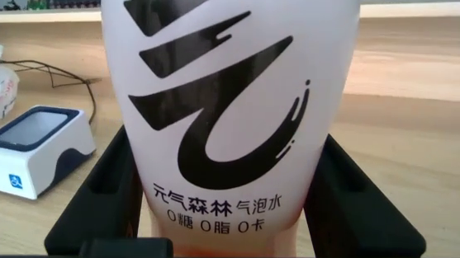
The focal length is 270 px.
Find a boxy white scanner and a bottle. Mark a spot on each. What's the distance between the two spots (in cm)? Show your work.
Boxy white scanner: at (31, 153), depth ~ 29.0 cm
Bottle: at (230, 63), depth ~ 5.7 cm
Gap in the image plane ~ 19.4 cm
Depth gap = 29.0 - 5.7 = 23.3 cm
Total distance = sqrt(gap in the image plane**2 + depth gap**2) = sqrt(19.4**2 + 23.3**2) = 30.3 cm
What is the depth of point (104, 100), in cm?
56.9
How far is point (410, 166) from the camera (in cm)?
32.0
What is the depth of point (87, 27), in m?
0.664
